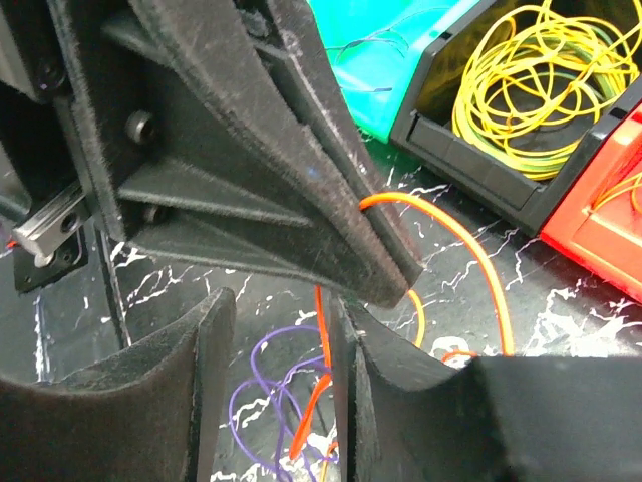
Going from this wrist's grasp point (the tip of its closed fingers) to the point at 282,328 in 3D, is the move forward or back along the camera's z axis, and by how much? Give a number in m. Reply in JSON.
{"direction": "forward", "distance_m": 0.154}

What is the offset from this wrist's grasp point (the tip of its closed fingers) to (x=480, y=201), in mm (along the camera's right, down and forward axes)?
(117, -45, 136)

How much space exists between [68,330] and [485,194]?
1.097 feet

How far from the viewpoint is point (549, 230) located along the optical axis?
0.838 feet

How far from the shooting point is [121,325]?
337mm

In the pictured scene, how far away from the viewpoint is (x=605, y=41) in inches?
12.64

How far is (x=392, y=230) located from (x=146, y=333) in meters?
0.27

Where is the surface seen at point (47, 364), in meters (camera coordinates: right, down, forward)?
(-0.218, 0.098, 0.334)

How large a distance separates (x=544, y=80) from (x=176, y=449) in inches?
14.19

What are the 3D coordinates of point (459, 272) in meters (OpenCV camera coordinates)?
(0.092, 0.021, 0.293)

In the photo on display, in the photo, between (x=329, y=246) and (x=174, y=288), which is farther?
(x=174, y=288)

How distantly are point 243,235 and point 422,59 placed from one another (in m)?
0.22

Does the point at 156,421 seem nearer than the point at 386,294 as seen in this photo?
Yes

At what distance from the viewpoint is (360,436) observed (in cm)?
7.5

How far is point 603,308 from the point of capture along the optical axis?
264mm

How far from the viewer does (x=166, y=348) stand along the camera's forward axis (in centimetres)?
8.7

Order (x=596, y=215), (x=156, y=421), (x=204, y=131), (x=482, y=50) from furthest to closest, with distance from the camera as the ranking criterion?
(x=482, y=50) → (x=596, y=215) → (x=204, y=131) → (x=156, y=421)

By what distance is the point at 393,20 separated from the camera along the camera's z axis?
0.41m

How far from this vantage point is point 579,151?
0.777 ft

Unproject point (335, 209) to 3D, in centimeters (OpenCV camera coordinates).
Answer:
(0.3, -0.7, 10.0)

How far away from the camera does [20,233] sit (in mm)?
101

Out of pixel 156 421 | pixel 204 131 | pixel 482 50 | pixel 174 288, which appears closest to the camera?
pixel 156 421

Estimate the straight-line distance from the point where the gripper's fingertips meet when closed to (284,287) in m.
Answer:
0.17

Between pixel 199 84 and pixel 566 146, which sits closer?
pixel 199 84

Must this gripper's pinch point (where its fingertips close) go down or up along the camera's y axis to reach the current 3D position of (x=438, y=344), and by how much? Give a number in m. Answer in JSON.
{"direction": "down", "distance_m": 0.046}

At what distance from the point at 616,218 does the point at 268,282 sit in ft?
0.77

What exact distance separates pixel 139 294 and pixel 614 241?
323 millimetres
